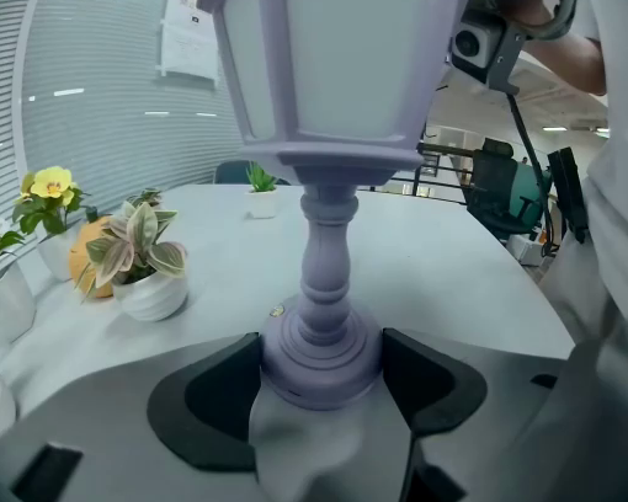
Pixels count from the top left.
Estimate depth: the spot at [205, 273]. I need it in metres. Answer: 0.181
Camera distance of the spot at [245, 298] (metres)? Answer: 0.153
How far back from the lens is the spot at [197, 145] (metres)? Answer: 0.746
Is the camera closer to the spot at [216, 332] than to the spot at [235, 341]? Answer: No
